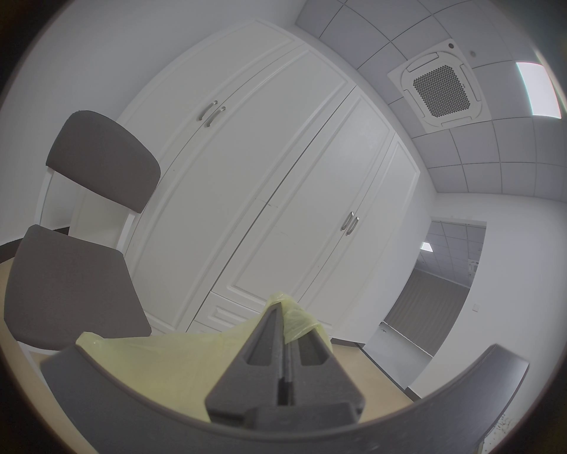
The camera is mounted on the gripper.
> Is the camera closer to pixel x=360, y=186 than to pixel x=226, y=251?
No
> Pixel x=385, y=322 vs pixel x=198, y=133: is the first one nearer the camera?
No
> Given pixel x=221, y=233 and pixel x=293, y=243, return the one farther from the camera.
Pixel x=293, y=243
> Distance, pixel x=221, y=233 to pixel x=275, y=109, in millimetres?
566 mm
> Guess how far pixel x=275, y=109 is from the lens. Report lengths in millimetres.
558 mm
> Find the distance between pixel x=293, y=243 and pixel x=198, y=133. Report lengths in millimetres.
597 mm
